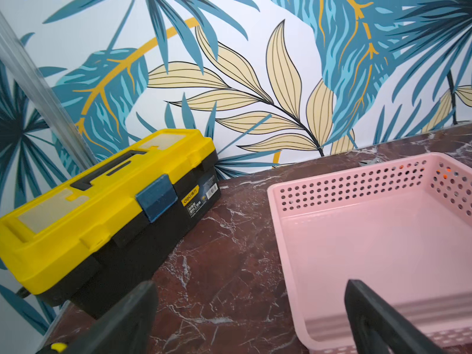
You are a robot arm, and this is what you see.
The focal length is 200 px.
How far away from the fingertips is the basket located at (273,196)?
approx 277 millimeters

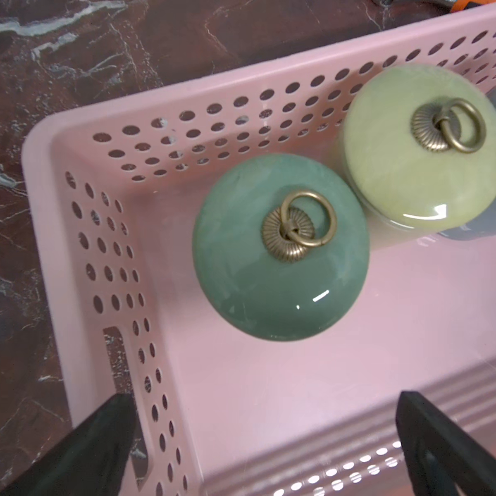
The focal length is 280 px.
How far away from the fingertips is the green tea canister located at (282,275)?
approx 44 millimeters

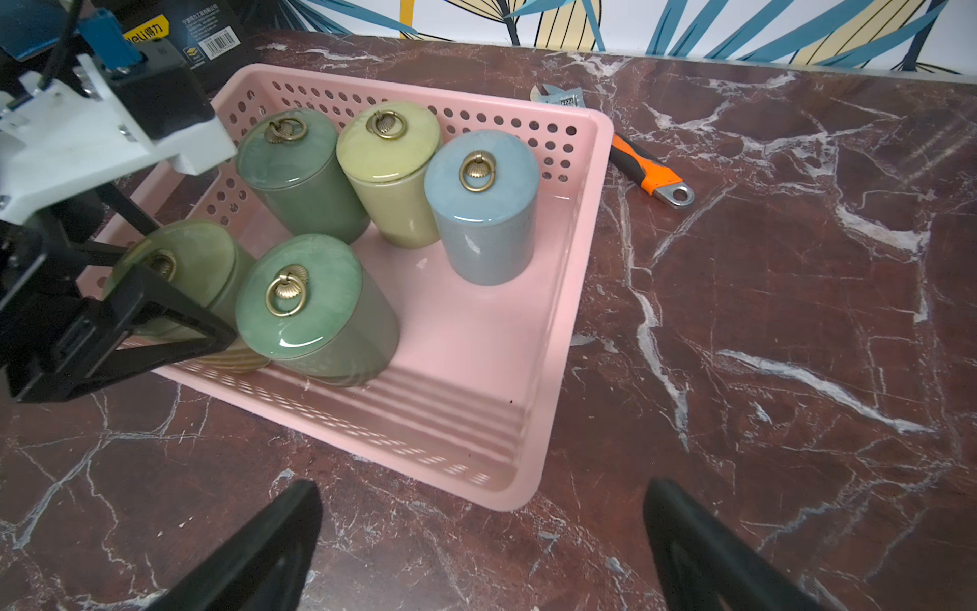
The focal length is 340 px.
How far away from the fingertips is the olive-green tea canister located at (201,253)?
approx 229 millimeters

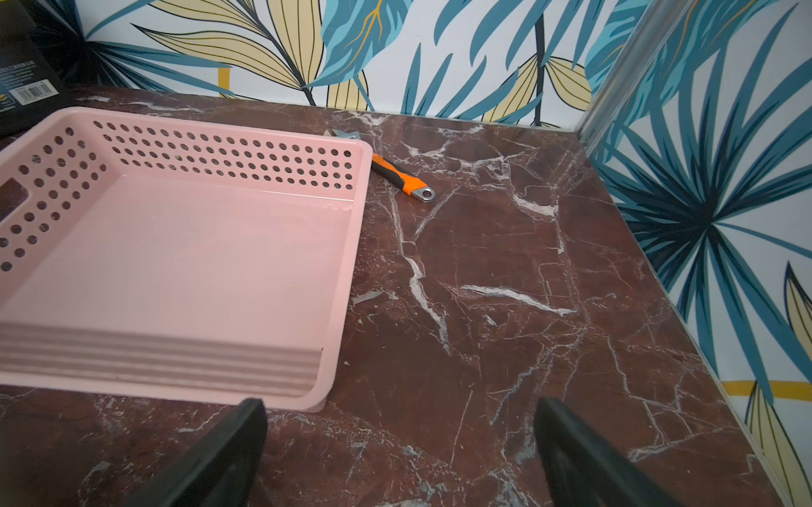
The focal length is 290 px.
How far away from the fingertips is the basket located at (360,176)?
approx 233 millimeters

